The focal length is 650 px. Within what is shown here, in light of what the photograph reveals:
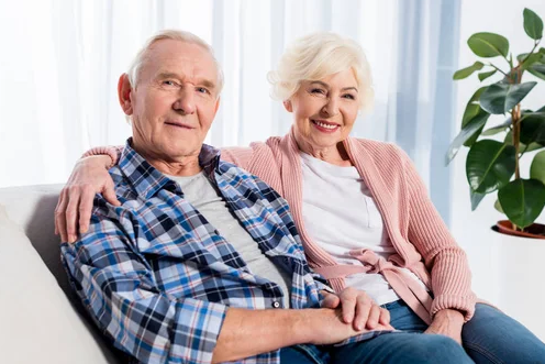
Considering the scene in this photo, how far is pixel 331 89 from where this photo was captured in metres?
1.83

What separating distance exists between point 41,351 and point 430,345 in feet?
2.55

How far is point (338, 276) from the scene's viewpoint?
1.70 meters

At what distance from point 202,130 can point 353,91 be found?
0.49 meters

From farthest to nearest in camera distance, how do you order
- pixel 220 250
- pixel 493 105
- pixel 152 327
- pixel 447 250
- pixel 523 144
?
1. pixel 523 144
2. pixel 493 105
3. pixel 447 250
4. pixel 220 250
5. pixel 152 327

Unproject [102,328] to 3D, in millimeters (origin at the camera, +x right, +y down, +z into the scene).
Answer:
(-340, 293, 1311)

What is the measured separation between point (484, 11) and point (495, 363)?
2477 millimetres

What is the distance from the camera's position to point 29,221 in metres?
1.51

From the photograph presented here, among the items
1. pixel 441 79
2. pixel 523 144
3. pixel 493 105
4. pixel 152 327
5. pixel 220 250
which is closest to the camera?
pixel 152 327

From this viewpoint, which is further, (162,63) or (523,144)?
(523,144)

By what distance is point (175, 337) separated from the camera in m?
1.25

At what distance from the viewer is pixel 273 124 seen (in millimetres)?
3021

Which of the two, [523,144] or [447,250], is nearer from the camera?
[447,250]

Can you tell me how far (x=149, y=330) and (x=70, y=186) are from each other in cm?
38

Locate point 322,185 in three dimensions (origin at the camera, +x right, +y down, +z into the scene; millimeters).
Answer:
(144, 9, 1849)

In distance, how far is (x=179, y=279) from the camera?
1414 mm

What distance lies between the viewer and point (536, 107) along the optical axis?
3.46 m

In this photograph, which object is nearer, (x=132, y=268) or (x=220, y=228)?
(x=132, y=268)

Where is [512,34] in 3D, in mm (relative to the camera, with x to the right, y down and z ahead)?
(1313, -805, 3477)

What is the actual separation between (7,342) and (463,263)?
1185 millimetres

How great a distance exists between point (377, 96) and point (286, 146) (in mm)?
1481

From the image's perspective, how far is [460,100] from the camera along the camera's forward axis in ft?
11.5

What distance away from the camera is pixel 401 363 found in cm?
135
